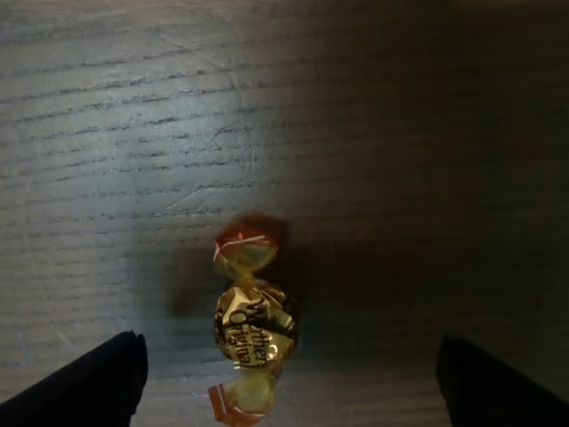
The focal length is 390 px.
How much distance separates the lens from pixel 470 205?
104mm

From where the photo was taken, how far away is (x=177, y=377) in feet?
0.384

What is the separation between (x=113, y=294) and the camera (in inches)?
4.32

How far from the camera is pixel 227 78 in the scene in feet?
0.314

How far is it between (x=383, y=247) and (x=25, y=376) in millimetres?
112

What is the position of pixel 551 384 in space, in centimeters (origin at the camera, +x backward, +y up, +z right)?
(-11.9, -5.4, 8.5)

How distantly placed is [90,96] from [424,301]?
105 mm

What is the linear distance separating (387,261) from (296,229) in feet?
0.089

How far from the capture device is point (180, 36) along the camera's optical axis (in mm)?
93

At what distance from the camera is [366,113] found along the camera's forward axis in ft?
0.322

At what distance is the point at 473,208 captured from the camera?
105 mm

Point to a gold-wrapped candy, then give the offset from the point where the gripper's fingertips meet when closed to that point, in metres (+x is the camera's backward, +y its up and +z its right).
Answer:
(254, 326), offset (0.003, 0.004, -0.011)

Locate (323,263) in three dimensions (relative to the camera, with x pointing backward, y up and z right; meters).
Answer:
(-0.108, -0.014, 0.011)

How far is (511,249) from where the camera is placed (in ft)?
0.353

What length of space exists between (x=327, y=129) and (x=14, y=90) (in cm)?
7.7
